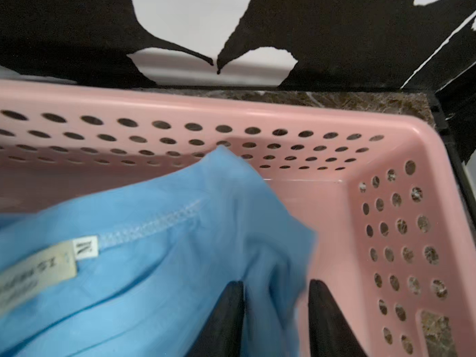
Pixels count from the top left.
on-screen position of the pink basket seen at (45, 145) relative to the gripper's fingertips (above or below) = above
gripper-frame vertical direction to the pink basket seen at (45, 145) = up
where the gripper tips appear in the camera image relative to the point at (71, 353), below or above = above
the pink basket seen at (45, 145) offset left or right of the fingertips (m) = left by 0.122
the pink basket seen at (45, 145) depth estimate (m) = 0.122
